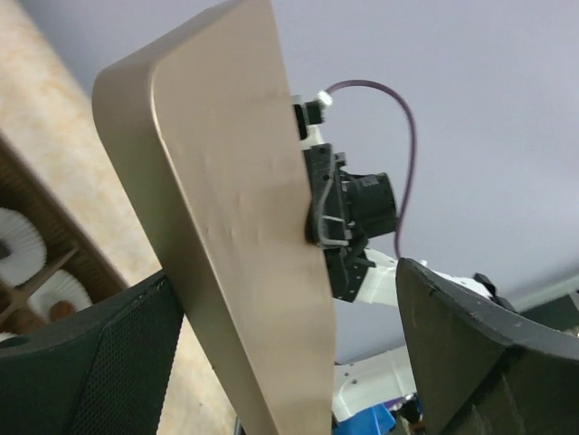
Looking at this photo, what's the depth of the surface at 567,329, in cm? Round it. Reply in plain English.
Relative to the camera, the surface at 567,329 sits at a depth of 106 cm.
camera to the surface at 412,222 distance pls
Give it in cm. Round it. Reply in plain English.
The distance from the camera to the surface at 412,222 is 84 cm.
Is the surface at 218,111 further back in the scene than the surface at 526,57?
No
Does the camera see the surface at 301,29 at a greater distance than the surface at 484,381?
Yes
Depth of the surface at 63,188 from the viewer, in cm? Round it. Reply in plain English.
The surface at 63,188 appears at a camera distance of 49 cm.
